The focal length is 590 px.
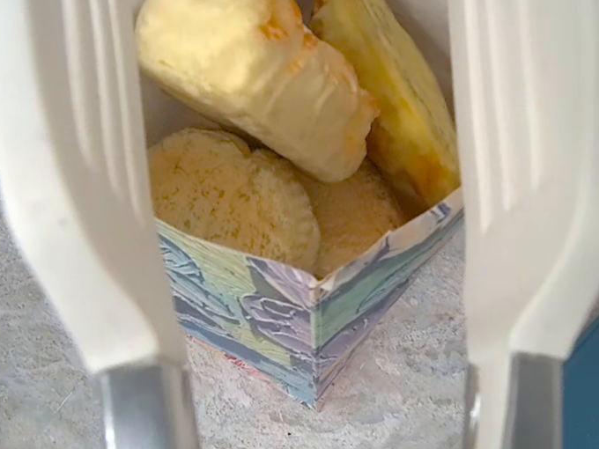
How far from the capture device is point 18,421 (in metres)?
0.375

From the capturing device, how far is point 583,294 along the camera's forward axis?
62 mm

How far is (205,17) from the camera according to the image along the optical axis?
21.3 cm

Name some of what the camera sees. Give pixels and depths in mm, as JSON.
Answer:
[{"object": "fake bread", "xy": [252, 69], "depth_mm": 214}]

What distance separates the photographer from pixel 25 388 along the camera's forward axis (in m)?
0.381

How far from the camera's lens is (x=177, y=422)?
2.36 inches

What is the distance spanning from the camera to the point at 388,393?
0.370m

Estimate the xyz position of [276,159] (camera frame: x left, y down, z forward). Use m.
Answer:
(0.009, -0.023, 0.250)

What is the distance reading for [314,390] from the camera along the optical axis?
1.019 ft

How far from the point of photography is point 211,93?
0.219m

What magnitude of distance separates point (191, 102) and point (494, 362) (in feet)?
0.627

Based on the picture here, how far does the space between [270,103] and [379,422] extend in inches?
8.70

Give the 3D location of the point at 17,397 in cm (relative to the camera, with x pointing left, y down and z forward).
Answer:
(17.5, 10.3, 38.0)
